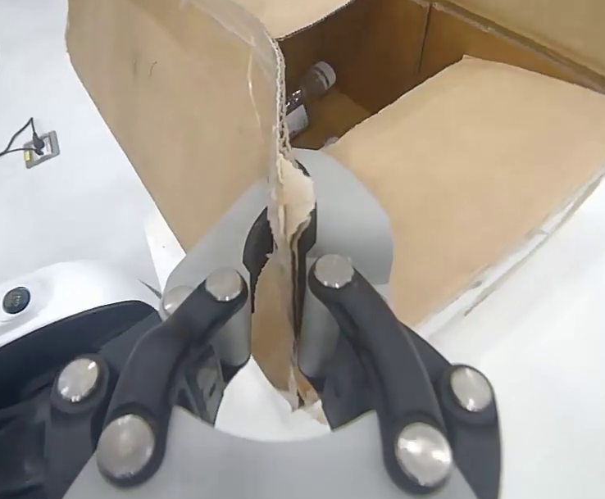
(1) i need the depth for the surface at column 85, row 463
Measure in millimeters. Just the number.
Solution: 64
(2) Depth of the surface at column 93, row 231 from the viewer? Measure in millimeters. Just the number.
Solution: 1110
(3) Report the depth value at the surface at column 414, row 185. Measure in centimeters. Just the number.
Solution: 20.5
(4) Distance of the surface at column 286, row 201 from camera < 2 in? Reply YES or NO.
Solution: NO
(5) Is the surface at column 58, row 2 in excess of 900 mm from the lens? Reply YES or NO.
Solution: YES
